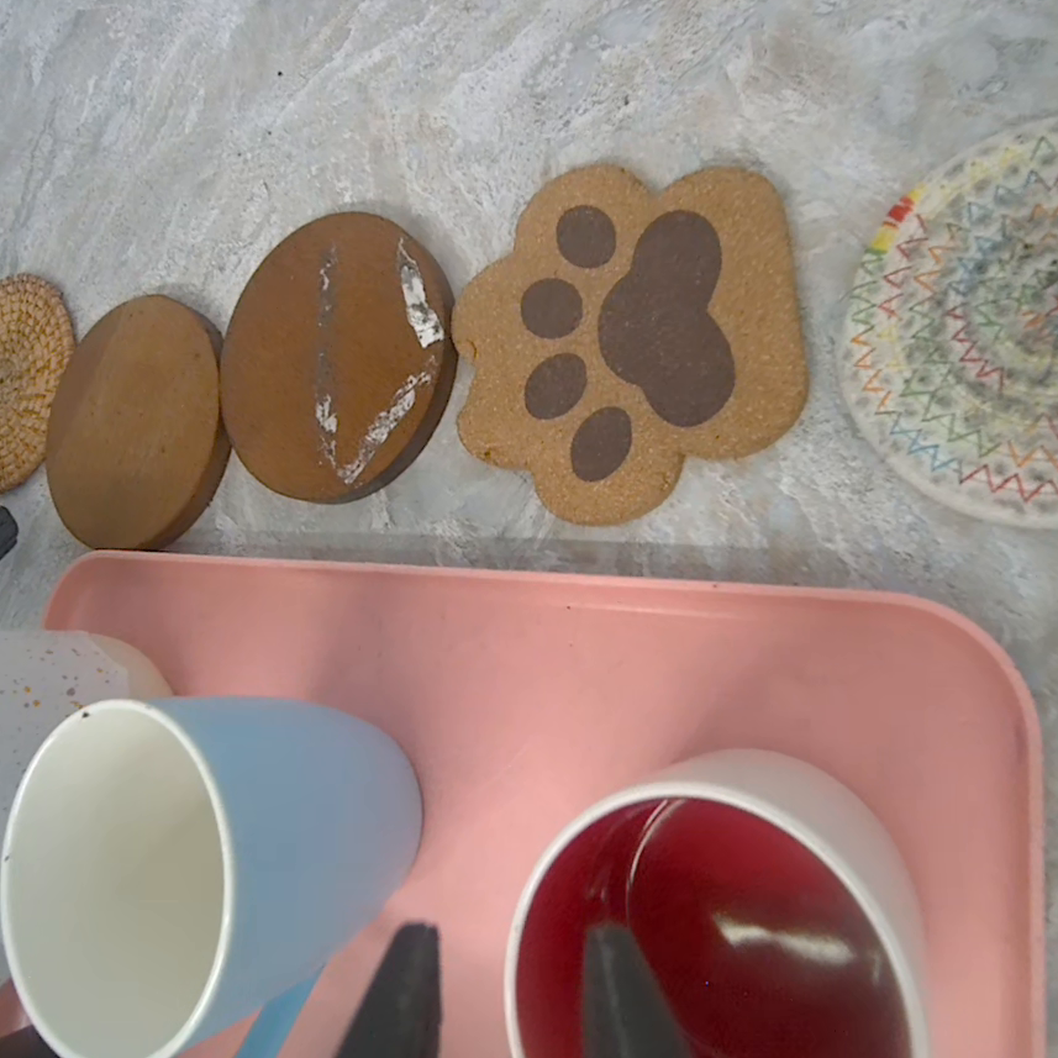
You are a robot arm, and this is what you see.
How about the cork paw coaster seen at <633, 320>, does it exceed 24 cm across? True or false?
False
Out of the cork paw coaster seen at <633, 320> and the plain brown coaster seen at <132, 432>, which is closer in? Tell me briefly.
Should be the cork paw coaster.
